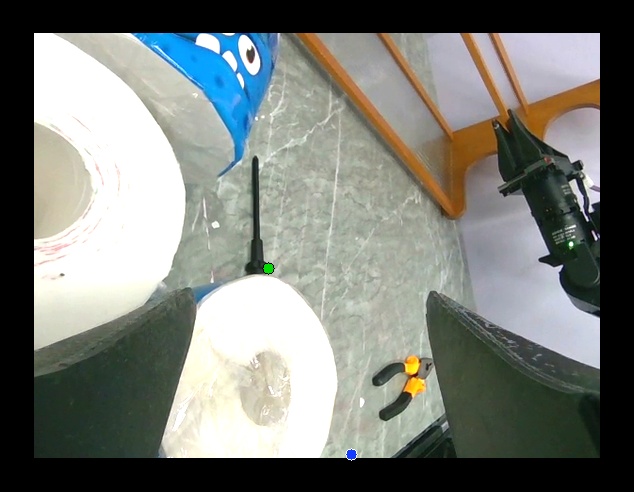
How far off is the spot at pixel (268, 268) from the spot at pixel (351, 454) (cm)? The spot at pixel (268, 268) lies at a distance from the spot at pixel (351, 454) of about 20.6 cm.
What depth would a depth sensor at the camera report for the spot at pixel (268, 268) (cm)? The distance from the camera to the spot at pixel (268, 268) is 35.9 cm.
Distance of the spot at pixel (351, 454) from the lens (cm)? The depth at the spot at pixel (351, 454) is 39.8 cm.
